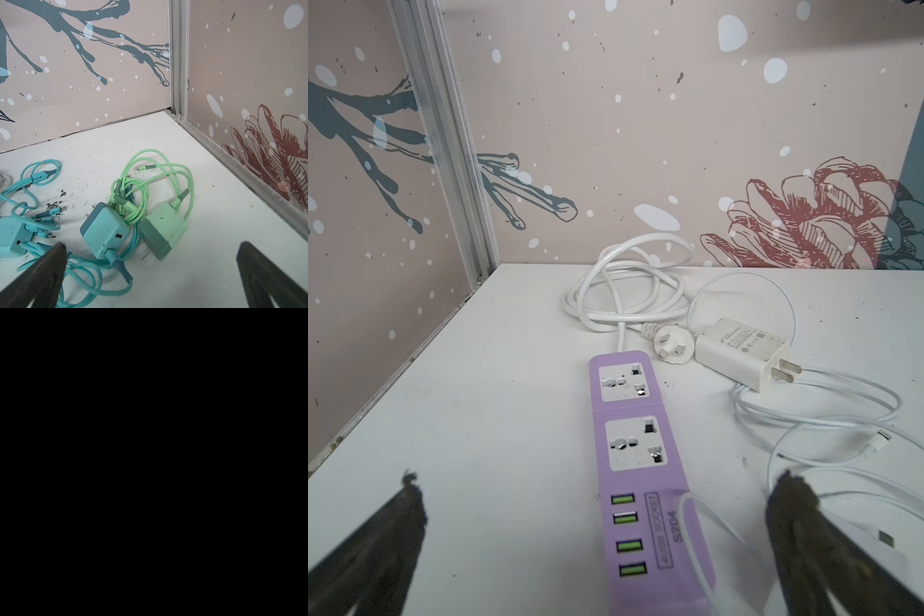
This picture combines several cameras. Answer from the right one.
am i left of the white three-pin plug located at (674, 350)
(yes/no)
Yes.
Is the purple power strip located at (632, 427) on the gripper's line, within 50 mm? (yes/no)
No.
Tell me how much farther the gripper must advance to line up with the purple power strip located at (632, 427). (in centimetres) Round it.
10 cm.
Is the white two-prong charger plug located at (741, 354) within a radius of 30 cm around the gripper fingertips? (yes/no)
Yes.
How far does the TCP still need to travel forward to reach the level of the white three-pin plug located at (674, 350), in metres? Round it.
0.18 m.
